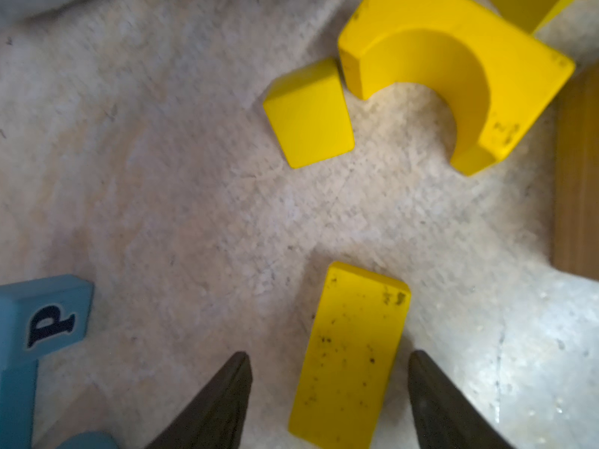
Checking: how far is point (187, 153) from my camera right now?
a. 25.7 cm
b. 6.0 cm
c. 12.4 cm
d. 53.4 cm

c

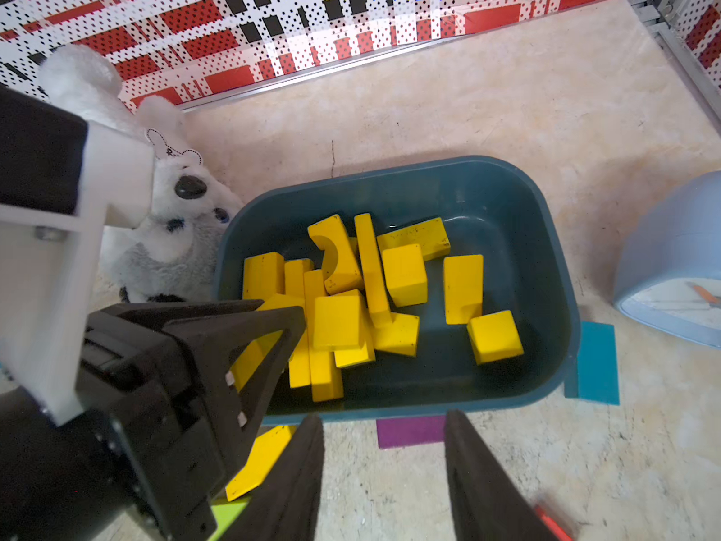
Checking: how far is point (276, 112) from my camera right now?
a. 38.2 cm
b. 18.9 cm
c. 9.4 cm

a

